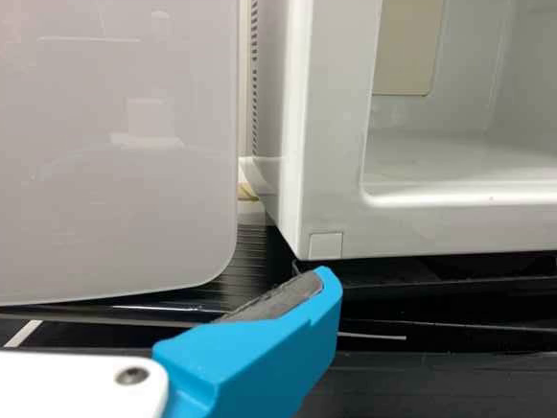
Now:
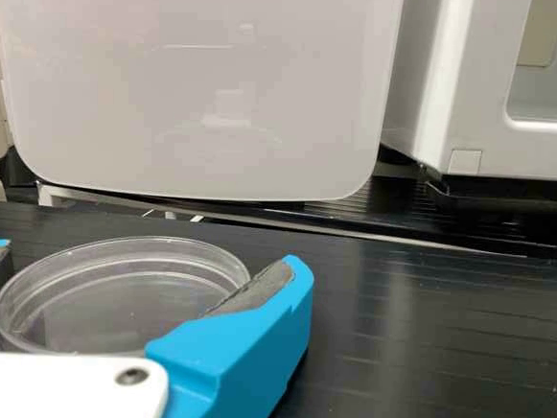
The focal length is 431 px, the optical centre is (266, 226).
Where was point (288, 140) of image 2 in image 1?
[126, 227]
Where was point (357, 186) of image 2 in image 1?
[218, 270]
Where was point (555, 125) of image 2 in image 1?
[417, 197]
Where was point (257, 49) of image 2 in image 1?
[65, 127]
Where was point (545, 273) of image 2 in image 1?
[418, 379]
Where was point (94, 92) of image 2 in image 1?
out of view
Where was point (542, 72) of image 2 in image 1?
[421, 102]
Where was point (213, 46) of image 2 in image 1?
[6, 126]
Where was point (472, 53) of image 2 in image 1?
[314, 128]
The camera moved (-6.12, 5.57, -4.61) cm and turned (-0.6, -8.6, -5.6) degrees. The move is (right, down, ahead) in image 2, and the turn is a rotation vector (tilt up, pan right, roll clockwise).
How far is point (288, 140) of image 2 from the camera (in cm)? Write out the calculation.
Match in image 1: (126, 227)
Lens distortion: small
Corrected for the turn = (126, 227) rotated by (0.6, 8.6, 5.6) degrees = (195, 212)
Parallax in x = 195 - 288 = -93 px
Pixels from centre = 195 - 266 = -71 px
Depth = (focal length * move right - pixels from centre * move ahead) / parallax = (431 * (-6.12) - (-71) * (-4.61)) / (-93) = (-2637.72 - 327.31) / (-93) = -2965.03 / (-93) = 31.9 cm
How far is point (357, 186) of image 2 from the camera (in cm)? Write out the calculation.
Match in image 1: (218, 270)
Lens distortion: small
Corrected for the turn = (218, 270) rotated by (0.6, 8.6, 5.6) degrees = (279, 263)
Parallax in x = 279 - 357 = -78 px
Pixels from centre = 279 - 266 = 13 px
Depth = (focal length * move right - pixels from centre * move ahead) / parallax = (431 * (-6.12) - 13 * (-4.61)) / (-78) = (-2637.72 - (-59.93)) / (-78) = -2577.79 / (-78) = 33.0 cm
